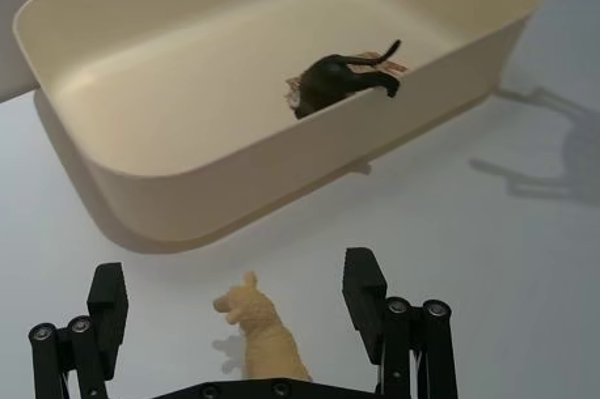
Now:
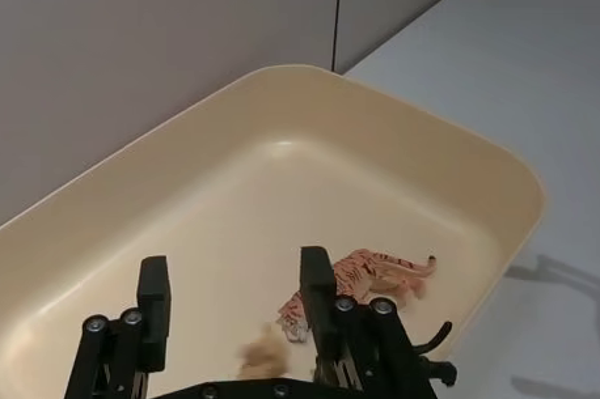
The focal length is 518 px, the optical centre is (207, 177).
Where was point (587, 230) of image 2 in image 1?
[593, 77]
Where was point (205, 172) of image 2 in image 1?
out of view
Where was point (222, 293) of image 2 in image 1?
[244, 74]
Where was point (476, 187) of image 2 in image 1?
[487, 17]
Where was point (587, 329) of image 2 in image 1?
[556, 139]
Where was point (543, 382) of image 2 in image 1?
[497, 165]
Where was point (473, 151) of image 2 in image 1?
out of view
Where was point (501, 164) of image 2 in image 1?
out of view
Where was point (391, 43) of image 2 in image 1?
out of view
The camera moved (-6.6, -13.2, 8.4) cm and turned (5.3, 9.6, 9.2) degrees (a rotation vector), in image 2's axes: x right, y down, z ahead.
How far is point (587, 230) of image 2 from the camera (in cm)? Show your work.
In image 1: (593, 77)
Lens distortion: too large to triangulate
Estimated depth ≈ 40.9 cm
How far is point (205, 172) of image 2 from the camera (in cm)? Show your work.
In image 1: out of view, so can't triangulate
Estimated depth ≈ 44.6 cm
